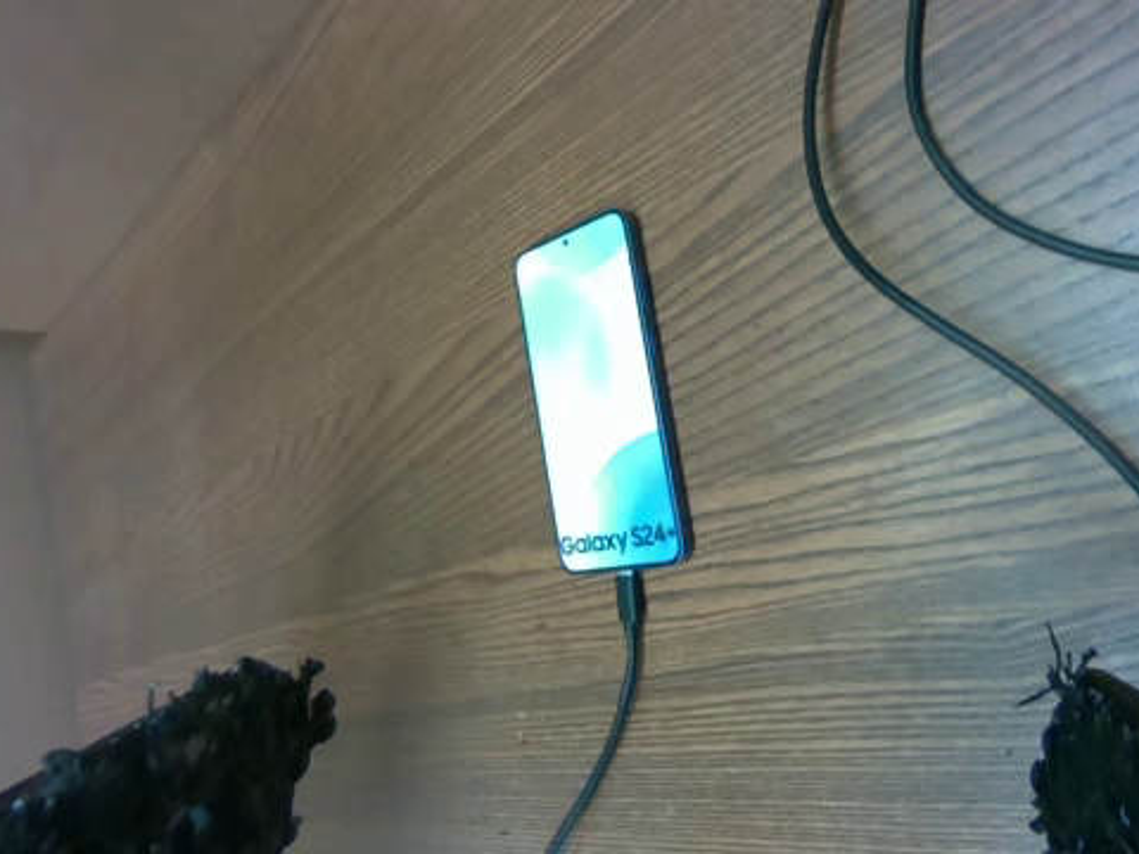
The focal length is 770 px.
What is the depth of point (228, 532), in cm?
59.6
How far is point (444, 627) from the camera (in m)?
0.439
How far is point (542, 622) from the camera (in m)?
0.393
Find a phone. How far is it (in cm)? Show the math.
Pixel: (584, 283)
Edges: (574, 229), (629, 569)
Apparent size = √((629 − 574)² + (569 − 229)²) = 344 px
Actual size ≈ 15.8 cm
Distance = focal length × actual size ÷ apparent size = 770 × 15.8 ÷ 344 = 35.4 cm
